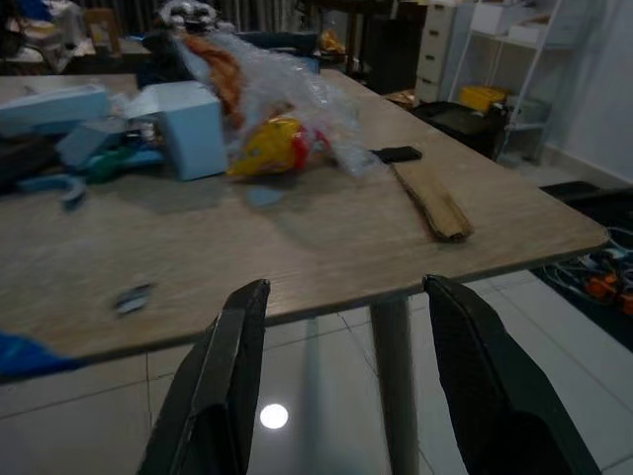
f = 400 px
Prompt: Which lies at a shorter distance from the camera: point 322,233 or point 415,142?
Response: point 322,233

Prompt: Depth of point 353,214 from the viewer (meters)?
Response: 0.319 metres

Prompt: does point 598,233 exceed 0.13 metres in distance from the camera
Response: yes

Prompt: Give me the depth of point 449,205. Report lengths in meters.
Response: 0.328 metres

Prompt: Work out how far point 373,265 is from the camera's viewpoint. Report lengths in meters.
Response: 0.264 metres

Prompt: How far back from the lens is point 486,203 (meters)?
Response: 0.339 metres

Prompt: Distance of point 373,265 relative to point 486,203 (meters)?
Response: 0.137 metres

